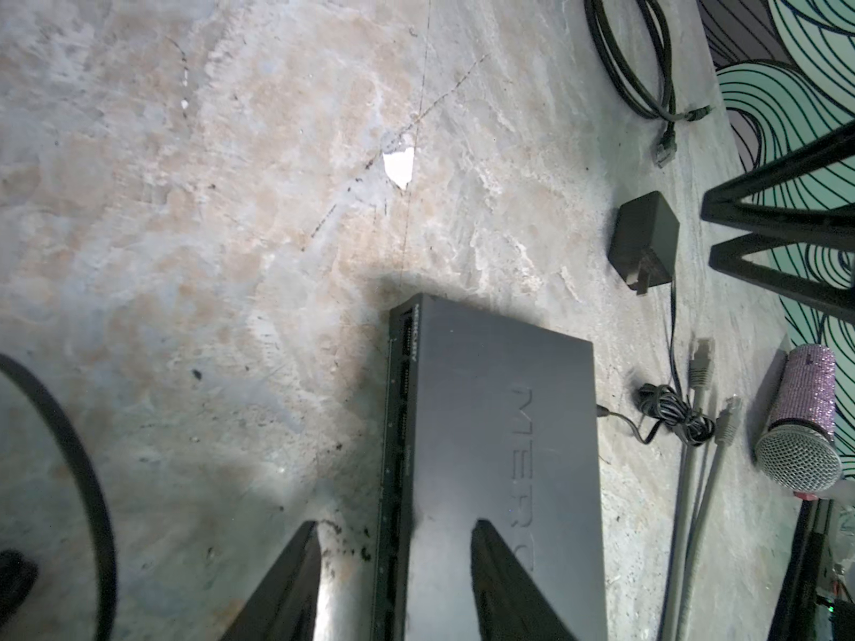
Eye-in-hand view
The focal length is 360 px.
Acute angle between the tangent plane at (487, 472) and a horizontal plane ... 2°
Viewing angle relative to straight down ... 39°
